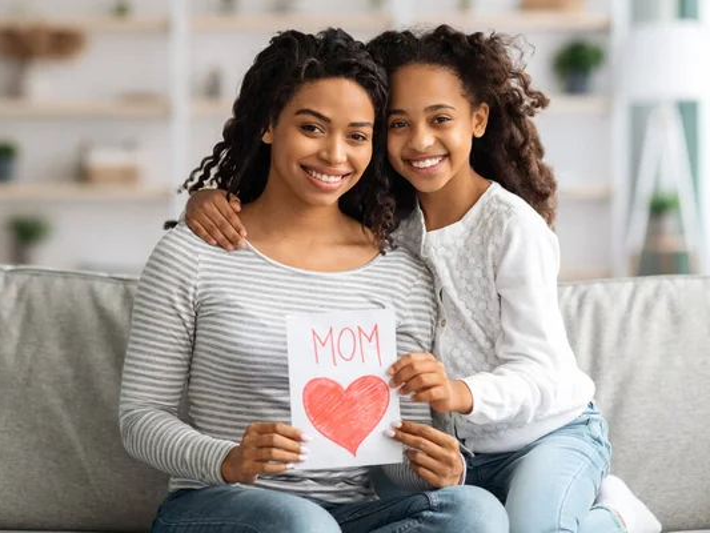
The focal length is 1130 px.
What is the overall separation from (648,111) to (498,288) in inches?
175

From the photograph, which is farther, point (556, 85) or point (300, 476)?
point (556, 85)

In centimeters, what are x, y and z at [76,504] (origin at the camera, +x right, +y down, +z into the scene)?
(-50, 42, 201)

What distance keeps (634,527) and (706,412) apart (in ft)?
1.01

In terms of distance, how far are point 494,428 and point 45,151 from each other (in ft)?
15.5

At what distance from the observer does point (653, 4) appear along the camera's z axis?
5897mm

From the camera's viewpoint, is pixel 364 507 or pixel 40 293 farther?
pixel 40 293

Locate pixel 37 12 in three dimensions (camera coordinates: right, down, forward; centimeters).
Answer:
(-168, -134, 597)

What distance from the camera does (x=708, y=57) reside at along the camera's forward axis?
5.11 meters

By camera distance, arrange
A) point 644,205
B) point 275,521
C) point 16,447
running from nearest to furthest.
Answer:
point 275,521 < point 16,447 < point 644,205

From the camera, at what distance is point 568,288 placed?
217 centimetres

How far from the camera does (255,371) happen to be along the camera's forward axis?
5.71ft

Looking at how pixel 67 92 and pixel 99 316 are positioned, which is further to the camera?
pixel 67 92

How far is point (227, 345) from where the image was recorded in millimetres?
1733

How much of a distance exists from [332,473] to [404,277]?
1.14 feet

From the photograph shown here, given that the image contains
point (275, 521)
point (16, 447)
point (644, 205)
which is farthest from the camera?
point (644, 205)

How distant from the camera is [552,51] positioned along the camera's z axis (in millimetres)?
6057

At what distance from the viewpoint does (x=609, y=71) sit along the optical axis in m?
6.06

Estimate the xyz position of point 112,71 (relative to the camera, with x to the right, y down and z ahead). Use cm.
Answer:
(-130, -105, 605)

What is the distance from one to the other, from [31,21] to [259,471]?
4.81 m

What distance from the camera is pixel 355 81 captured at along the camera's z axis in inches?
70.3

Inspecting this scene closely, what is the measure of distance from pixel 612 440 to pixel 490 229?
485 millimetres

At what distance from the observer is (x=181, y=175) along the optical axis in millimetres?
5967
